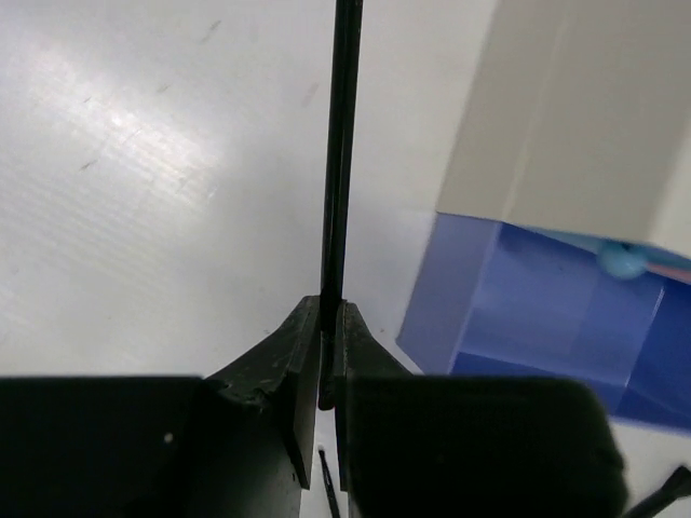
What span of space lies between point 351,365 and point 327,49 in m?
0.227

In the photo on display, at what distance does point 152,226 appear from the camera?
24.8cm

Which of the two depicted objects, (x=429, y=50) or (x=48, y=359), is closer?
(x=48, y=359)

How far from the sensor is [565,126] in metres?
0.195

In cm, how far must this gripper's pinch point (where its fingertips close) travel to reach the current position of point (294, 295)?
13.0

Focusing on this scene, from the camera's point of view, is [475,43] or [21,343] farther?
[475,43]

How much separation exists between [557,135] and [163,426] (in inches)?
8.42

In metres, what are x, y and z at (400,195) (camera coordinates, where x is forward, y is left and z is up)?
(0.284, -0.036, 0.045)

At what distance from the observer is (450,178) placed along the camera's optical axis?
287 mm

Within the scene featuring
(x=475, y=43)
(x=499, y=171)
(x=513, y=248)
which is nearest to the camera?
(x=499, y=171)

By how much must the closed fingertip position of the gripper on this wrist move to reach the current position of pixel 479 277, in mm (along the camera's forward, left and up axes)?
(81, -79, 9)

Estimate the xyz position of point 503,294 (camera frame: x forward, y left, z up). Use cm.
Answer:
(31.6, -11.8, -2.3)

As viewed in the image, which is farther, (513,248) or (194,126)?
(513,248)

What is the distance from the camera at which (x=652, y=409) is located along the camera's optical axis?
32.9cm

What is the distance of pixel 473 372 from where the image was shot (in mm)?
307

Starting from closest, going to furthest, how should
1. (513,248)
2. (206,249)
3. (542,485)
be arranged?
(542,485) < (206,249) < (513,248)

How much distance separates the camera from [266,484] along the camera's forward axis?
0.198ft

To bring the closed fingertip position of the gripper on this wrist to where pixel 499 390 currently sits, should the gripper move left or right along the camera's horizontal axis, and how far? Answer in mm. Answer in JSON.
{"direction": "right", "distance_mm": 18}

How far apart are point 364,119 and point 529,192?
0.115 meters

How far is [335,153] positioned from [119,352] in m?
0.207

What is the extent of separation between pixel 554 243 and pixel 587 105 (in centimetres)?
15.2

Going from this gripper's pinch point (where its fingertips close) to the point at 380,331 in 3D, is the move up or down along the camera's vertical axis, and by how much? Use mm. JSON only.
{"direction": "down", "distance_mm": 32}

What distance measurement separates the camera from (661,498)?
399 millimetres

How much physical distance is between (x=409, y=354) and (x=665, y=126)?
0.185 metres

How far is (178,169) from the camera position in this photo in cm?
24.6

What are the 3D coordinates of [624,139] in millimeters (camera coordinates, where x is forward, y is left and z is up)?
(163, -108, 48)

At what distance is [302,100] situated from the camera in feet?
0.845
